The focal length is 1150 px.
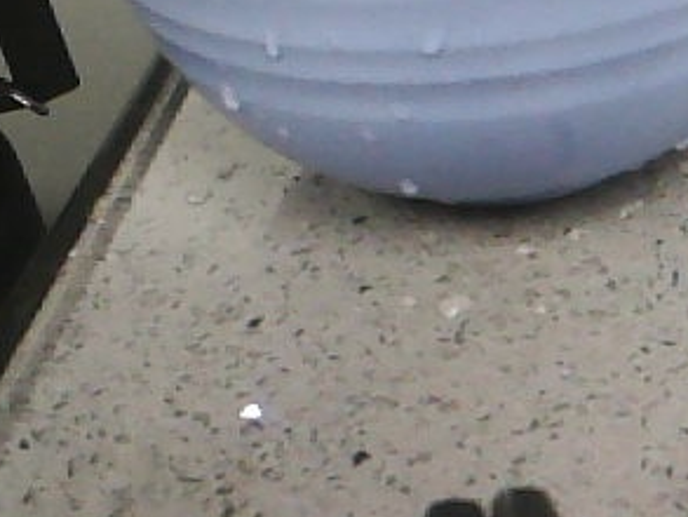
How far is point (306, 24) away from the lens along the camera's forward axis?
0.170 meters

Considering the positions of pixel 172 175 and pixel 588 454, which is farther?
pixel 172 175

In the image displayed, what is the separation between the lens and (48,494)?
183 millimetres

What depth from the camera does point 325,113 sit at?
18.5 centimetres

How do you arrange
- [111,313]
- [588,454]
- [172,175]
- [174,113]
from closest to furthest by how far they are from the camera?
[588,454]
[111,313]
[172,175]
[174,113]

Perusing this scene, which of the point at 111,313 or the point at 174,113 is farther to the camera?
the point at 174,113

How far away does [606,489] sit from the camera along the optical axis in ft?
0.532

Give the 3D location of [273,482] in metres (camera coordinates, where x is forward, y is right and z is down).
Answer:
(0.176, -0.010, 0.034)

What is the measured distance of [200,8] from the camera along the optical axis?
181 mm

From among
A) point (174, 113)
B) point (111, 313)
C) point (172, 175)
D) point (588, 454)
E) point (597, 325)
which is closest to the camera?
point (588, 454)

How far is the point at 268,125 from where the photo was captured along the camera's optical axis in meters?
0.198

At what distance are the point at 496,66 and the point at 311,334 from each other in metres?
0.061

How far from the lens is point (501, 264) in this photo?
210mm

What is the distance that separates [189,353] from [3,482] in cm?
3.6

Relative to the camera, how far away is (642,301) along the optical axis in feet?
0.635

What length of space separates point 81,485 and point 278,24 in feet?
0.250

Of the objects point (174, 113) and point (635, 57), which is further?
point (174, 113)

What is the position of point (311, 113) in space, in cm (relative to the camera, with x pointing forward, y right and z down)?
(18.6, -0.5, -2.3)

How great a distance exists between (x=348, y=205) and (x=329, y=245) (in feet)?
0.046

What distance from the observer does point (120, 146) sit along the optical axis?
0.868 ft

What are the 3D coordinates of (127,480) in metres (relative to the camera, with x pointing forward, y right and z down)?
(0.182, -0.033, 0.034)

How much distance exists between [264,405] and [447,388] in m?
0.030

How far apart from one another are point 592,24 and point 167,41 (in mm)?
76
